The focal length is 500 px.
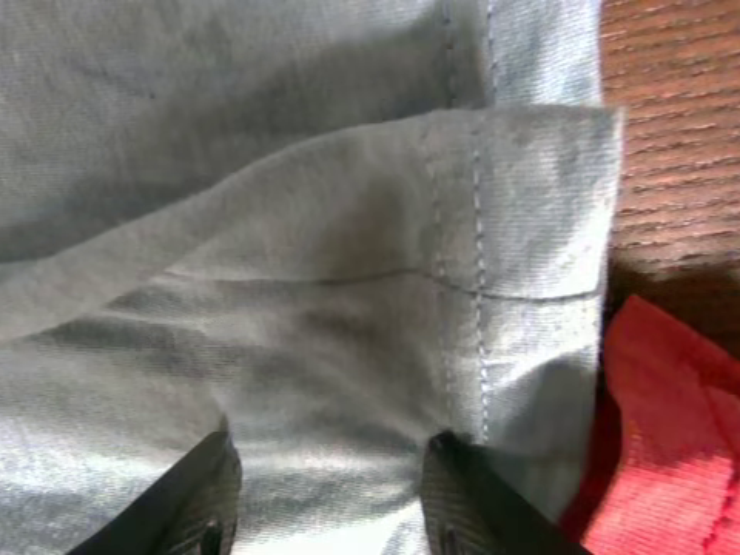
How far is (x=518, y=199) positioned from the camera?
0.07m

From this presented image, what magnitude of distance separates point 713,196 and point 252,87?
73 mm

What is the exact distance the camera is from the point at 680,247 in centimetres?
8.5

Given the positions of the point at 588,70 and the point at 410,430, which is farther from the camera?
the point at 410,430

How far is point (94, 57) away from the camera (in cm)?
7.2

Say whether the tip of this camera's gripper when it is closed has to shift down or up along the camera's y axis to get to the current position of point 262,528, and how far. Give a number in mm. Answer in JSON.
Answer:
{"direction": "down", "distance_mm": 18}

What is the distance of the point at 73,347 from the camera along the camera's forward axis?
0.09 m

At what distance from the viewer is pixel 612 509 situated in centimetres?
7.2

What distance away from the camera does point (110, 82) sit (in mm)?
73

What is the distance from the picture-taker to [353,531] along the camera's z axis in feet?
0.34

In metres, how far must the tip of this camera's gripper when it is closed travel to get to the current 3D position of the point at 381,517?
0.02

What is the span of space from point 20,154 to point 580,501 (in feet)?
0.34

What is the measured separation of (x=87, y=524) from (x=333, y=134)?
0.10 m

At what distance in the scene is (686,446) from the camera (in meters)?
0.07

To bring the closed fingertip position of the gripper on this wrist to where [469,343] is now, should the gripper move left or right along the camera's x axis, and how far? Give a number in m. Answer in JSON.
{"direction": "right", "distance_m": 0.024}

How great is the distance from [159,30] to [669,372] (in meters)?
0.09

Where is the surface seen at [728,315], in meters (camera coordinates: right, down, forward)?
(0.060, 0.006, 0.089)

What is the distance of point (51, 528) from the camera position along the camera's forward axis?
0.10 m

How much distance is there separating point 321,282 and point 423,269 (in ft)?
0.06

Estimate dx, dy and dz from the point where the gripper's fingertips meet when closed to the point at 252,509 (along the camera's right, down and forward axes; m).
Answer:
(-0.016, 0.013, 0.006)

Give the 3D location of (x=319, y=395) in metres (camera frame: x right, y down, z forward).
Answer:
(-0.009, 0.021, 0.091)

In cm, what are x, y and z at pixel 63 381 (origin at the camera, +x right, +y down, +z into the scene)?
(-5.8, 2.0, 8.9)

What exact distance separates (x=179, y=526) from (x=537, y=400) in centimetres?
5.5
